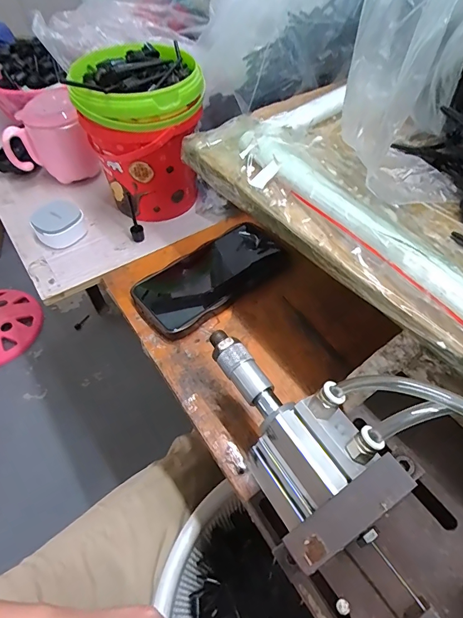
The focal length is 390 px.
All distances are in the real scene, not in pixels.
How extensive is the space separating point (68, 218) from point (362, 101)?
13.72 inches

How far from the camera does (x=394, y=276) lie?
0.756 feet

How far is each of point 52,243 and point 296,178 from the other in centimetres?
30.6

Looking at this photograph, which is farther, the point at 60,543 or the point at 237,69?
the point at 237,69

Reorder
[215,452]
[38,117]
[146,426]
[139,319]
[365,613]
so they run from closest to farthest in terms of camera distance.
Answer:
[365,613], [215,452], [139,319], [38,117], [146,426]

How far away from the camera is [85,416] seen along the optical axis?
1076 millimetres

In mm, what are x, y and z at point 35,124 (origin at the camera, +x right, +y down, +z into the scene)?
(-232, -219, 460)

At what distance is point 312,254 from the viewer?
10.57 inches

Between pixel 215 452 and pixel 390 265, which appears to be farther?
pixel 215 452

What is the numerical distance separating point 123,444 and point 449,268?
100.1 centimetres

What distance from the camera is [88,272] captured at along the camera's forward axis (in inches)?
16.87

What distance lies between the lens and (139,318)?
38.7 centimetres

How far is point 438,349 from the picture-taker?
0.210 metres

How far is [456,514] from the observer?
236 mm

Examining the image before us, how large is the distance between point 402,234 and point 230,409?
19.3cm

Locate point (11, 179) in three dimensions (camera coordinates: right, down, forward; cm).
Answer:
(-30.4, -17.9, 53.7)

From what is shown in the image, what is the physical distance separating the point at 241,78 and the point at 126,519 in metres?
0.537

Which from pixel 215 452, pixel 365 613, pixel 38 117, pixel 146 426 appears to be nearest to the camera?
pixel 365 613

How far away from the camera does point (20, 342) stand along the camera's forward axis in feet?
4.017

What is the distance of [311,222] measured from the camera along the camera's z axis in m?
0.270

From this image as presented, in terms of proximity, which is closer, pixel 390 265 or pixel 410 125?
pixel 390 265

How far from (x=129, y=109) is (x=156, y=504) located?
41.8cm

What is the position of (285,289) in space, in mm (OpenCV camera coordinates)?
(57, -21, 409)
